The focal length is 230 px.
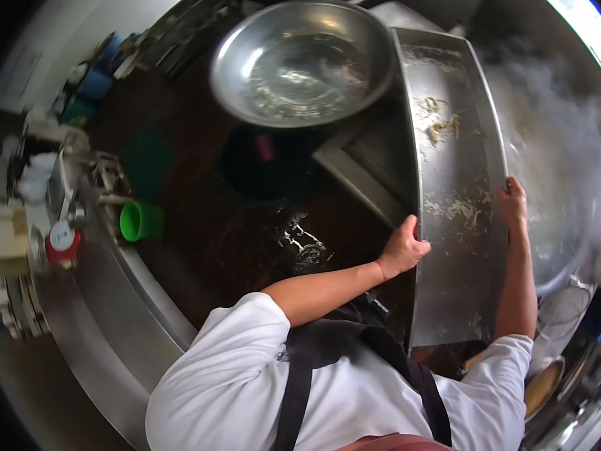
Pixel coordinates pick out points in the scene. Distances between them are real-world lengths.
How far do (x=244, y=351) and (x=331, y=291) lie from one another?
19.7 centimetres

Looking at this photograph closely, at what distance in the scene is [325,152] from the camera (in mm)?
655

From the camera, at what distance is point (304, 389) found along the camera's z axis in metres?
0.194

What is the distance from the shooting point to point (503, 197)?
0.358 metres

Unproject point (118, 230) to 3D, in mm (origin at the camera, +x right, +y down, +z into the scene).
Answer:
(-1613, 37, 1578)

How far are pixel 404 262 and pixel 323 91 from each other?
0.703 metres

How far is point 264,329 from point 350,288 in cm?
17.3

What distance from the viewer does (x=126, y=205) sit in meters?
1.323

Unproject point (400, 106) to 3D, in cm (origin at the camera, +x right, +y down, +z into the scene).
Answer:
(27.8, -34.1, 55.0)

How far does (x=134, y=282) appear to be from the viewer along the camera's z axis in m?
0.736

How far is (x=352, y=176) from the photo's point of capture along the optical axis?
0.641 meters

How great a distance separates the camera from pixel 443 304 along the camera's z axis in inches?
18.41

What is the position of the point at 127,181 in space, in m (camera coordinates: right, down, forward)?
(-1.448, -0.369, 1.503)

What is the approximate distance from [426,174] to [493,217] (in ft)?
0.709

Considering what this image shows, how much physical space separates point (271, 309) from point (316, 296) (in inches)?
3.50

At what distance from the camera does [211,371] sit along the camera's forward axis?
182 mm

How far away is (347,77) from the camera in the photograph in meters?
0.741

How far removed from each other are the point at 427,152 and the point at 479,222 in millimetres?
222
